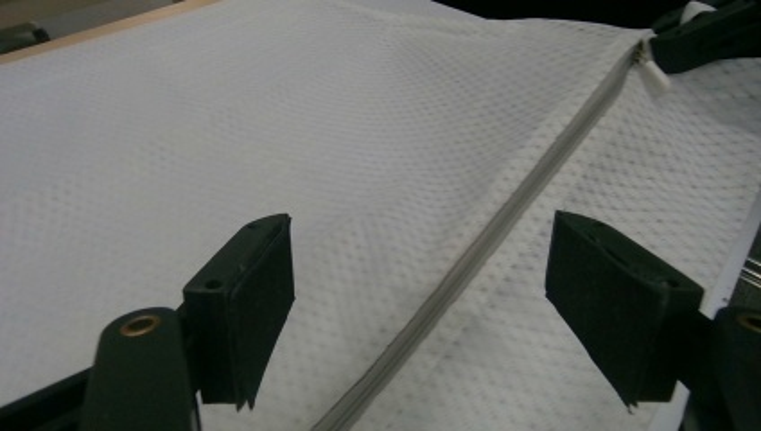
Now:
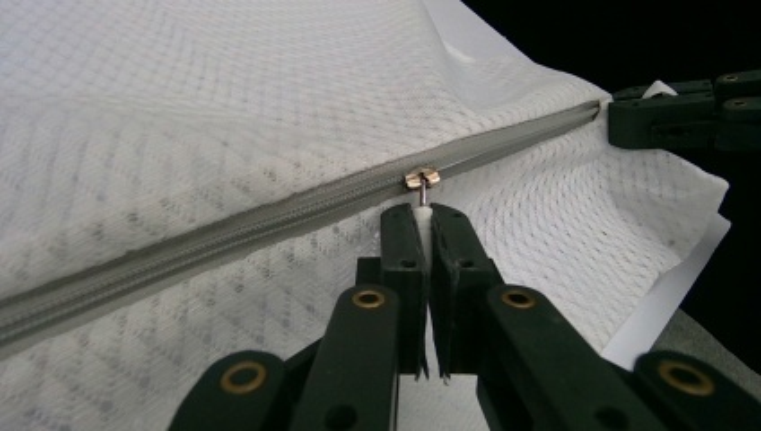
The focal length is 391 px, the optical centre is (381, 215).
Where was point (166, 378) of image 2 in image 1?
[416, 385]
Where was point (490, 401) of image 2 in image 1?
on the gripper
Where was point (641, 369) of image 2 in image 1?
on the gripper
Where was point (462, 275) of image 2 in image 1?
on the gripper
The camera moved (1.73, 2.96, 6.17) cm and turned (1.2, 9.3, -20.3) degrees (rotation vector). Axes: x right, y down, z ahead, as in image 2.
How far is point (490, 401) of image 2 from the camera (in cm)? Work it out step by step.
Same point in image 1: it moves with the camera, so can't triangulate
Estimated depth: about 6.8 cm
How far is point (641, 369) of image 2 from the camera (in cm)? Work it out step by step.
Same point in image 1: it moves with the camera, so can't triangulate
Estimated depth: about 5.5 cm
